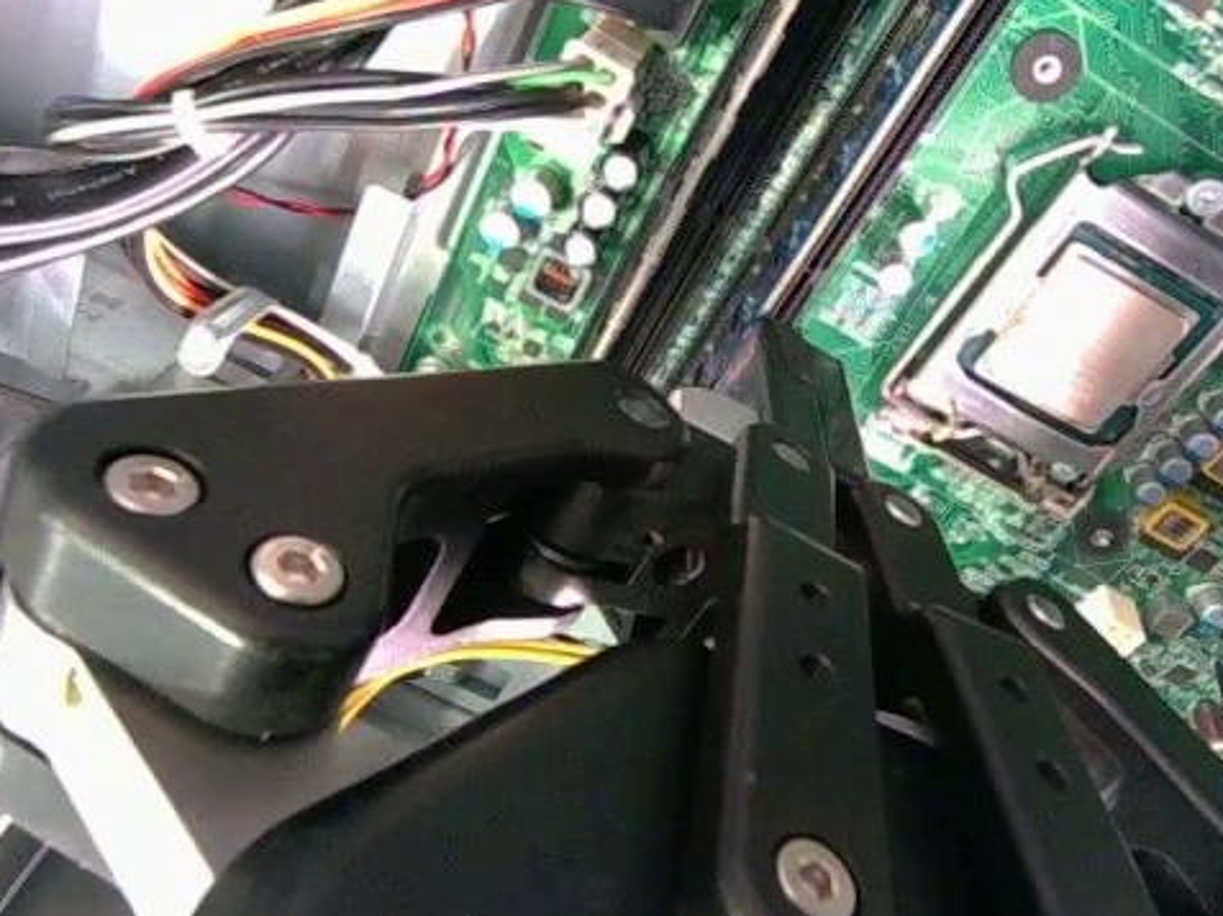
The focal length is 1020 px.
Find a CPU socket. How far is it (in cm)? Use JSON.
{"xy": [1062, 347], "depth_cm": 19.9}
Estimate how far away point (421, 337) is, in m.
0.223
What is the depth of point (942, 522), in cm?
23.3
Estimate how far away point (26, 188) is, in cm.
14.4
